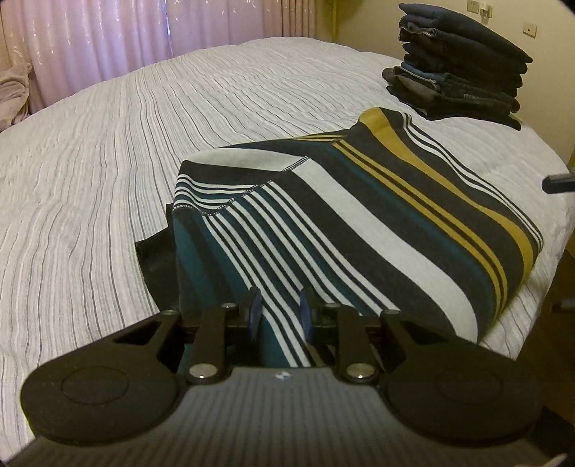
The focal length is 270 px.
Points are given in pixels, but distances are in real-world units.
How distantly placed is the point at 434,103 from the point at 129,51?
169.6cm

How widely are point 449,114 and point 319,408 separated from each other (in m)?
0.645

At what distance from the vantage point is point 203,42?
1403 mm

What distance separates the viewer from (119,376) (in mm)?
53

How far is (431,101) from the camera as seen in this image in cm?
47.1

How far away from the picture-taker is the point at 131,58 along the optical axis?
1.174 metres

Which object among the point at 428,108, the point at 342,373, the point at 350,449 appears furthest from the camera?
the point at 428,108

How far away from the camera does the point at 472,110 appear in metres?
0.475

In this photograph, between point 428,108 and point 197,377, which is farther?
point 428,108

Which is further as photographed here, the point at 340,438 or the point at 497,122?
the point at 497,122

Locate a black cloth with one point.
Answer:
[155, 259]

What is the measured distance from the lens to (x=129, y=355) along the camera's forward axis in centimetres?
6.2

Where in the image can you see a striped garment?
(359, 216)

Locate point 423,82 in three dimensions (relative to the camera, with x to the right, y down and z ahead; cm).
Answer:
(32.2, -36.8, 49.2)

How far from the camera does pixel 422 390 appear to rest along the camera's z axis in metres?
0.053

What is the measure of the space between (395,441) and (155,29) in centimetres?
194.3

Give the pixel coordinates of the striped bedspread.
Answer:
(108, 162)

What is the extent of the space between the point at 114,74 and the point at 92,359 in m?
1.842

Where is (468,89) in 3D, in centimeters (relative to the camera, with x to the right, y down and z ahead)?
(43.0, -35.1, 45.1)

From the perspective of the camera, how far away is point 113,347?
0.064 m
